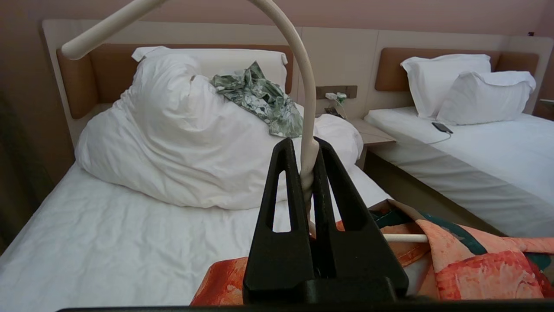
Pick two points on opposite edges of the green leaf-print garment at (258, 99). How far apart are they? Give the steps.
Real size ≈ 32.0 cm
Opposite edges: (234, 74), (294, 137)
Apparent size = √((294 − 234)² + (137 − 74)²) = 87 px
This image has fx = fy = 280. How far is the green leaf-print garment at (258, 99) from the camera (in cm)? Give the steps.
Depth = focal length × real size / apparent size = 280 × 32.0 / 87 = 103.0 cm
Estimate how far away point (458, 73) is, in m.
1.904
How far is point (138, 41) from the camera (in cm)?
143.1
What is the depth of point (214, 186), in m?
0.896
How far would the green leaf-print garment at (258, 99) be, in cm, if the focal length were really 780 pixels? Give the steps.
Depth = focal length × real size / apparent size = 780 × 32.0 / 87 = 286.9 cm
